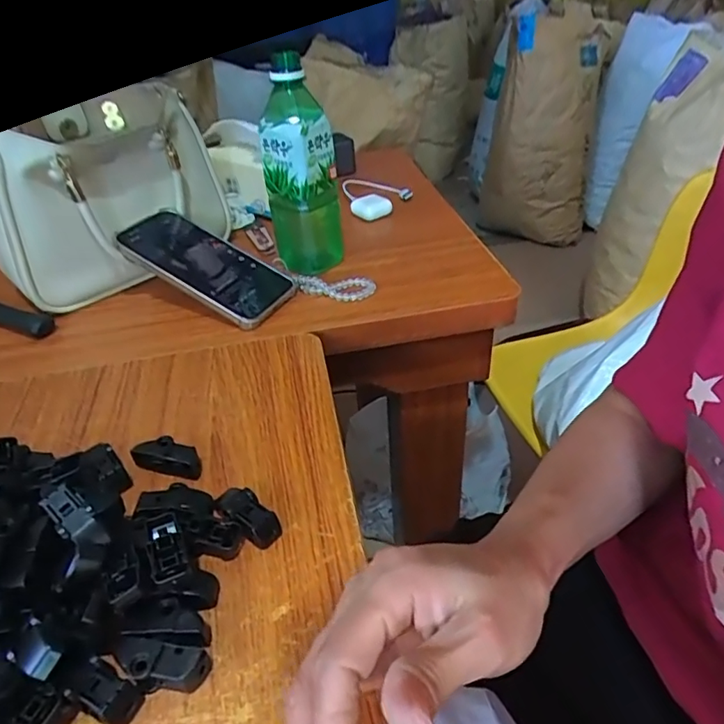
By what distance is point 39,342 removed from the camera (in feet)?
1.645

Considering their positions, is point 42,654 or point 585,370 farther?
point 585,370

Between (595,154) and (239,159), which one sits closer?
(239,159)

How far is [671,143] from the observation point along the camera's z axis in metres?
1.067

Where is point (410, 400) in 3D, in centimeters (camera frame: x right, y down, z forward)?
(5.4, 4.3, 60.0)

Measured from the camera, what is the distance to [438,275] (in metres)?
0.548

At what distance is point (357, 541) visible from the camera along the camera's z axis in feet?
1.033

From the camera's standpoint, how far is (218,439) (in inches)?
15.19

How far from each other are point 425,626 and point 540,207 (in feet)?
5.345

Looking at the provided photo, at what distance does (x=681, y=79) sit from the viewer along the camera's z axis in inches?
41.04

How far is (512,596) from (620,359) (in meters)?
0.472

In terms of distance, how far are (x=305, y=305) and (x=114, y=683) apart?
34.4cm

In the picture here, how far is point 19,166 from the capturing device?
0.465m

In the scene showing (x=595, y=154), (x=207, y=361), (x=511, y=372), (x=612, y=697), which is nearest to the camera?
(x=612, y=697)

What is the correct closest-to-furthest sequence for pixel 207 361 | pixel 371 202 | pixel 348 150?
pixel 207 361 < pixel 371 202 < pixel 348 150

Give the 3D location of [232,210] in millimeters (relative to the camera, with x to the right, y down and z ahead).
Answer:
(-164, -193, 684)

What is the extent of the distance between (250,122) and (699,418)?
23.61 inches

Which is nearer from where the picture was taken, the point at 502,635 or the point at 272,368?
the point at 502,635

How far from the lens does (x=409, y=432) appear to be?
638 mm

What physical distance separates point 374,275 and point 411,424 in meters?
0.185

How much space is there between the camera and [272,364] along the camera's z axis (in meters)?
0.445

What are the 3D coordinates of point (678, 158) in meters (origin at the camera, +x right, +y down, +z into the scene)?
(0.629, -0.405, 1.067)

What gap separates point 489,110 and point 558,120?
0.234 m
